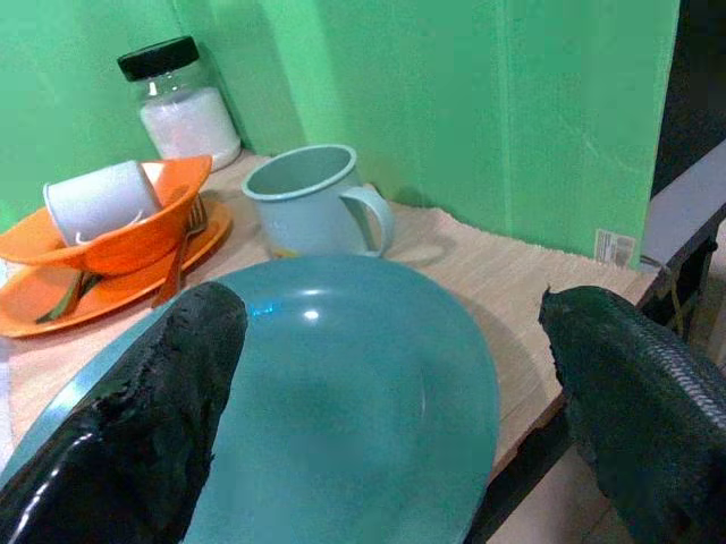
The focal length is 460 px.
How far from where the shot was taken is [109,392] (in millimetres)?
62

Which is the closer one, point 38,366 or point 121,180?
point 38,366

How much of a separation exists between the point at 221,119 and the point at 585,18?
1.556 feet

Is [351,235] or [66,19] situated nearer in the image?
[351,235]

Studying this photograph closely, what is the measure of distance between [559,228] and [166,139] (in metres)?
0.488

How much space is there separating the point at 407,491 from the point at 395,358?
0.070 metres

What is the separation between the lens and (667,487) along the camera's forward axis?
0.211 ft

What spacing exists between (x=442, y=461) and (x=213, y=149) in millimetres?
520

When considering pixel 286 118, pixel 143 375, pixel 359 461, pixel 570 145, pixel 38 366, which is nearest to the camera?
pixel 143 375

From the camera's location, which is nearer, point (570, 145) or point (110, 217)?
point (570, 145)

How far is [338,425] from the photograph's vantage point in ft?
0.728

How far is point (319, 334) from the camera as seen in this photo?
27.4cm

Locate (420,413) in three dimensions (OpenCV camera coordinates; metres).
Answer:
(0.026, 0.066, 0.209)

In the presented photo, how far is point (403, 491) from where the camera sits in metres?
0.183

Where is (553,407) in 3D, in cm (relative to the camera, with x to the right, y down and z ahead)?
(8.8, 6.5, 21.1)

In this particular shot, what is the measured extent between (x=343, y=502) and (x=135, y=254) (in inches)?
11.25

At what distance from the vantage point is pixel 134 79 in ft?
1.779

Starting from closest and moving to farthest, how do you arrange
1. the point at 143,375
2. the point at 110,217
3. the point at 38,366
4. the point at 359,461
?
the point at 143,375 → the point at 359,461 → the point at 38,366 → the point at 110,217

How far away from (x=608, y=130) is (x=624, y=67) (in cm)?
3.2

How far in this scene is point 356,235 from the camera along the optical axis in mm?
318

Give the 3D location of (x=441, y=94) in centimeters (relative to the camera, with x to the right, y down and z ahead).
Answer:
(5.3, -11.6, 30.6)

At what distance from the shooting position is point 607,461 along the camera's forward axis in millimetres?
77

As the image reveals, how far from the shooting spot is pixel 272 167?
0.343 metres
